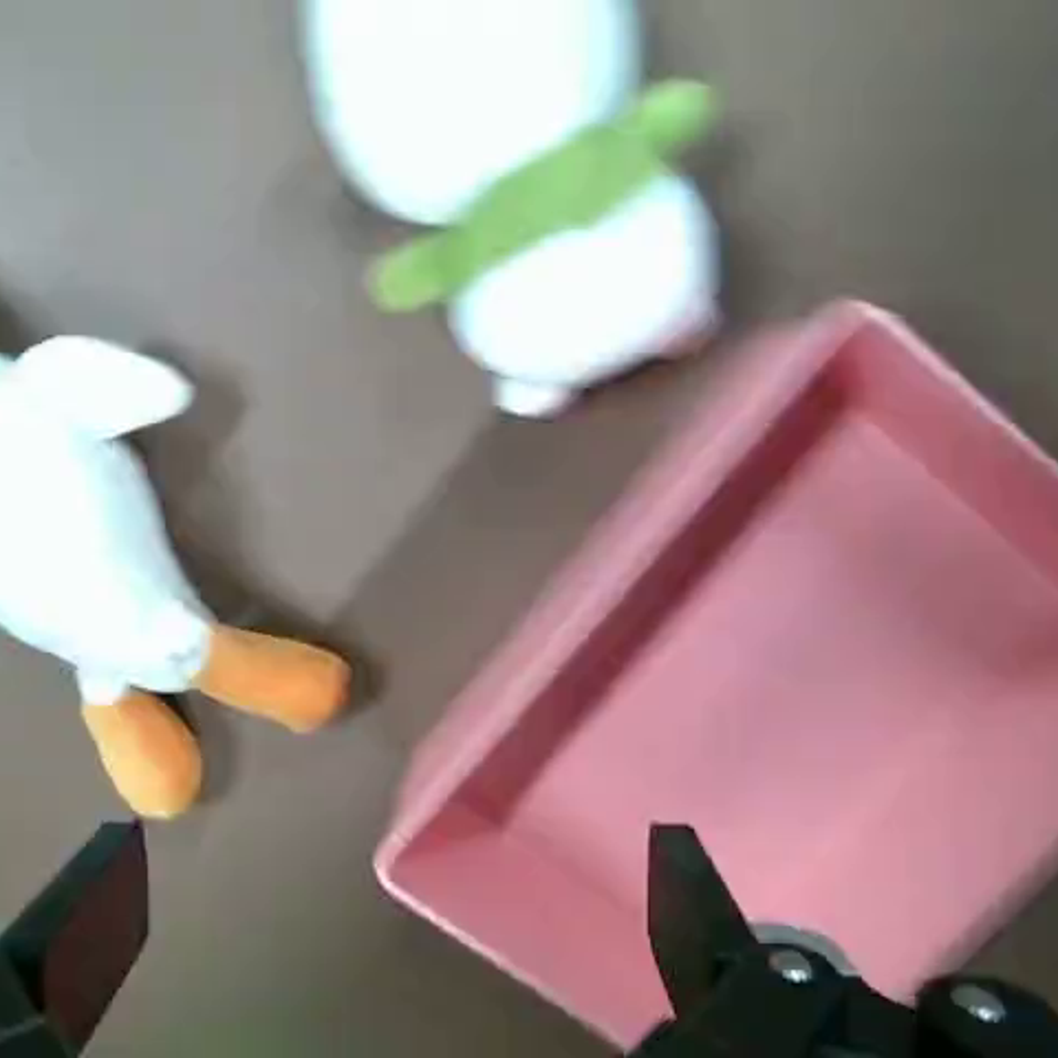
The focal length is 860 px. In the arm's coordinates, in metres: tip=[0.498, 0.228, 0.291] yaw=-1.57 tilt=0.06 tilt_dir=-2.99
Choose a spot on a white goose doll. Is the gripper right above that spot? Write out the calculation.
White goose doll: pixel (23, 497)
Spot straight below the gripper: (430, 538)
Offset right in the image ≈ -0.172 m
Offset up in the image ≈ 0.033 m
Image right, in the arm's axes = (cos(yaw), sin(yaw)) = (cos(-1.57), sin(-1.57)) = (0.001, -1.000)
Image up, in the arm's axes = (-sin(yaw), cos(yaw)) = (1.000, 0.001)
Move = offset right × image right + offset up × image up = -0.172 × (0.001, -1.000) + 0.033 × (1.000, 0.001) = (0.033, 0.172) m
New position = tip + move = (0.498, 0.228) + (0.033, 0.172) = (0.531, 0.400) m
Length of the move = √(0.033² + 0.172²) = 0.175 m
Lined up (within 0.02 m)? 0.175 ≥ 0.02, so no
